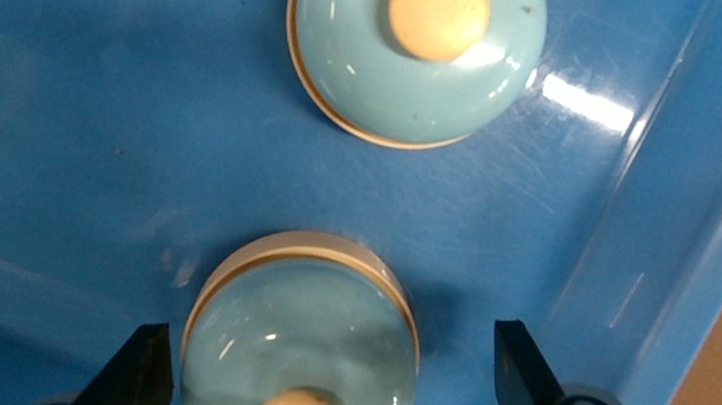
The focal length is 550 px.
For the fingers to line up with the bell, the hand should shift 0.5 cm left.
